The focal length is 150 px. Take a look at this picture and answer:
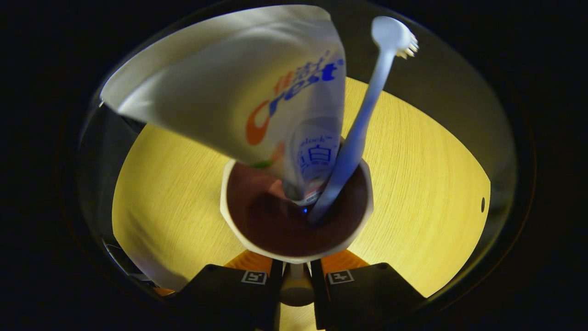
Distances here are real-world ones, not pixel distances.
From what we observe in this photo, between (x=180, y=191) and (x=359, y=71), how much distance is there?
15.60 inches

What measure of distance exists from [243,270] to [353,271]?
0.216 ft

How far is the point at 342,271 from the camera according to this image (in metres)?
0.064

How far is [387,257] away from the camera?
0.443 feet

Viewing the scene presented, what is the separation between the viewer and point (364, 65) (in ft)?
0.599

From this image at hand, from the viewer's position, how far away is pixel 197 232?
15.6cm

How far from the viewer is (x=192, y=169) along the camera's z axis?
184mm

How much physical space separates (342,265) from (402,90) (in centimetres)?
33.2

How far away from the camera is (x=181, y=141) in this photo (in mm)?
202

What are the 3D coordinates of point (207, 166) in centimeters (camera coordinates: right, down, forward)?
(-12.4, -0.4, 18.7)

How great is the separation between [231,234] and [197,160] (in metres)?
0.132

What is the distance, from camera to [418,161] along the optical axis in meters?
0.179

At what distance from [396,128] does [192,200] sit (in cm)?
34.7

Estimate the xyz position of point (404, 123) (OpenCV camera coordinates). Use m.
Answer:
(0.203, -0.095, 0.202)

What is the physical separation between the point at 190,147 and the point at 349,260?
0.266 meters

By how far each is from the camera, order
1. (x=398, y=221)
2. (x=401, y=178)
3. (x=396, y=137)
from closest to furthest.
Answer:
1. (x=398, y=221)
2. (x=401, y=178)
3. (x=396, y=137)

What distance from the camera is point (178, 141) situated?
0.202 m

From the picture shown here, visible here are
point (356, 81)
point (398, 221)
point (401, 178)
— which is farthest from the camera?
point (356, 81)

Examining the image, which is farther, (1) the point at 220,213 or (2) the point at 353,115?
(2) the point at 353,115

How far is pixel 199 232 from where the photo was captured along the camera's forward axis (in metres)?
0.156

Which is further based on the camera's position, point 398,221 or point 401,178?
point 401,178

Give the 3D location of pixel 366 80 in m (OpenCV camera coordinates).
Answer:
(0.150, -0.208, 0.224)

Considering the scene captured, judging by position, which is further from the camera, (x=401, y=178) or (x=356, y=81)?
(x=356, y=81)
